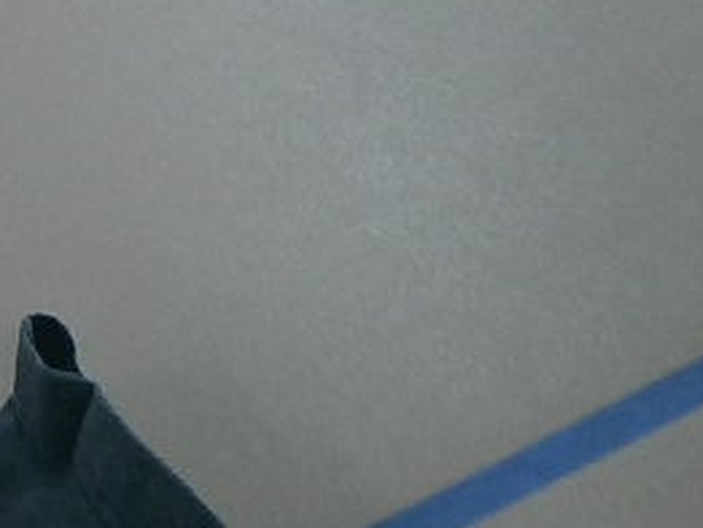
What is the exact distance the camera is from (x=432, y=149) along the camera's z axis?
34.8cm

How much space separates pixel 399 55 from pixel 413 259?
0.07 m

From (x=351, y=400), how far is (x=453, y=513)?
0.118 ft

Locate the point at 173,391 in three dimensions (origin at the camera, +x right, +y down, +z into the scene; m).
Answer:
(-0.045, 0.033, 0.319)

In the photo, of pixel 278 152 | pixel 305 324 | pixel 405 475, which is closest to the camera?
pixel 405 475

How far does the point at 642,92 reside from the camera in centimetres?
35.1

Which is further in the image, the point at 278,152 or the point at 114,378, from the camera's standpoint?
the point at 278,152

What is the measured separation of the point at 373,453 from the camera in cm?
30.8

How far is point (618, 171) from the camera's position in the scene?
13.40 inches

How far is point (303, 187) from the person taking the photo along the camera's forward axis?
1.135ft

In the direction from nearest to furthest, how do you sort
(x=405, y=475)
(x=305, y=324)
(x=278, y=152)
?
(x=405, y=475) < (x=305, y=324) < (x=278, y=152)

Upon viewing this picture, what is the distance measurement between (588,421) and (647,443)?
0.53 inches

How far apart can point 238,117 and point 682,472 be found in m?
0.15

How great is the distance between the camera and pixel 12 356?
1.072 feet

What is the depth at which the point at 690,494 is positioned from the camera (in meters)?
0.30

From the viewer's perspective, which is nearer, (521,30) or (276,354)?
(276,354)

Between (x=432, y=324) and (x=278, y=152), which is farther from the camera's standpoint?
(x=278, y=152)

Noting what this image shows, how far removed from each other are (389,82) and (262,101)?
3.7 centimetres

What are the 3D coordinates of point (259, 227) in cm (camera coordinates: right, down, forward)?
(-2.5, -1.0, 34.1)

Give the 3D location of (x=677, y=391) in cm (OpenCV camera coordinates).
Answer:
(7.5, 2.9, 31.1)

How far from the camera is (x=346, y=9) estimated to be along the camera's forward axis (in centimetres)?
37.5

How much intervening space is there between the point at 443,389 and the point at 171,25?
14.4 centimetres

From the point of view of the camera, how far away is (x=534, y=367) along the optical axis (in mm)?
316
